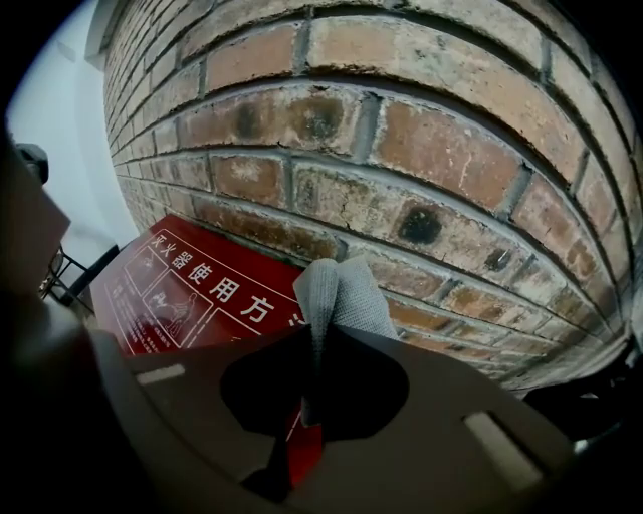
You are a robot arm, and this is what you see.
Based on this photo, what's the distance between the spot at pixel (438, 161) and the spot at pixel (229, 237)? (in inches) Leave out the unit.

10

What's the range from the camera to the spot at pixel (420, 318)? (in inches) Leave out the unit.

7

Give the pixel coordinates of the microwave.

not in view

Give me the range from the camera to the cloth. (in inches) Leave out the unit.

4

